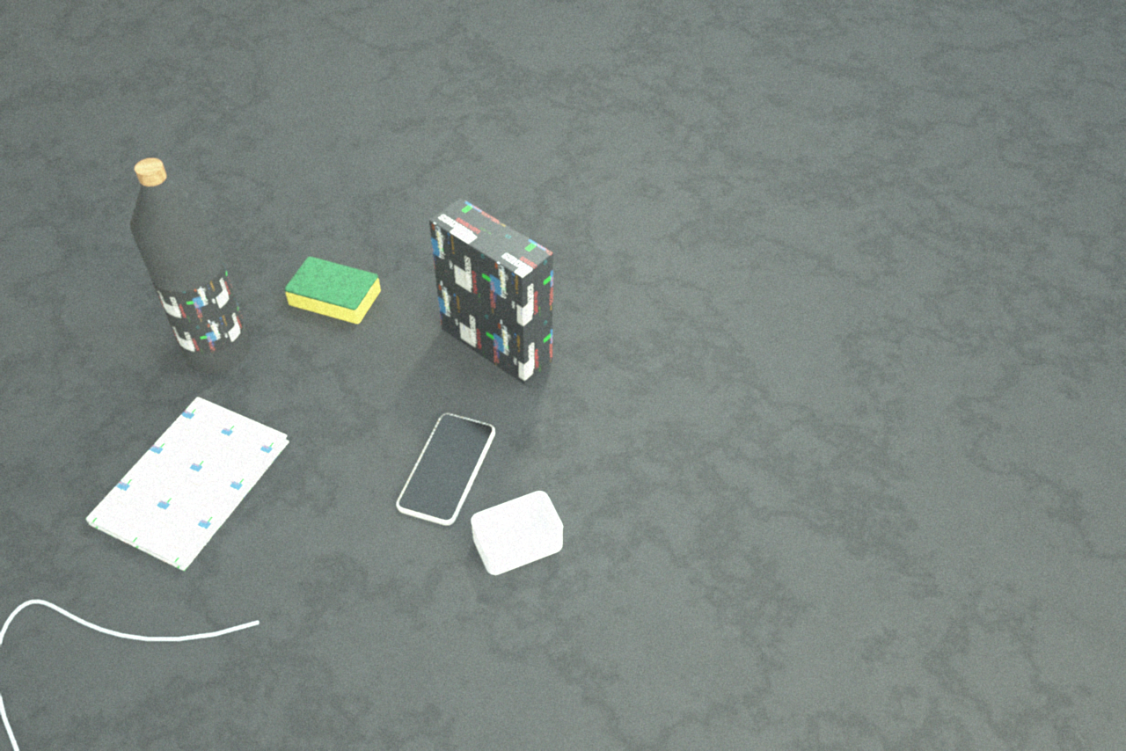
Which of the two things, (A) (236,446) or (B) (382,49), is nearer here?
(A) (236,446)

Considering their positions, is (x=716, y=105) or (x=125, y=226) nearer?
(x=125, y=226)

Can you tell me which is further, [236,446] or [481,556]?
[236,446]

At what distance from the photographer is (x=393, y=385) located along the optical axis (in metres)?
1.34

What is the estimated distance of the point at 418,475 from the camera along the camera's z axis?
1.24 metres

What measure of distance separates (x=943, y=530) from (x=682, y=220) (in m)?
0.61

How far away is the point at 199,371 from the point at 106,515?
239mm

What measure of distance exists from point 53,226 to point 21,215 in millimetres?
62

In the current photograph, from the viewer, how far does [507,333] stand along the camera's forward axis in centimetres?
129.2

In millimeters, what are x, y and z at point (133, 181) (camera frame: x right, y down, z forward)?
(-681, -307, 1601)

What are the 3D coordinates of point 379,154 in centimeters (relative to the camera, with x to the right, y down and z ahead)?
(-30.0, -36.2, 165.3)

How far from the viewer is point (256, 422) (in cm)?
128.1

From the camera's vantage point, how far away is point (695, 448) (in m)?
1.28

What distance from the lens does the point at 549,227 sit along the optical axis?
1545 mm

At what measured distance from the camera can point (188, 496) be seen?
1.21m

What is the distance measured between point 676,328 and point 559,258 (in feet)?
0.70

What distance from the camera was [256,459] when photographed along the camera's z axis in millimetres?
1245
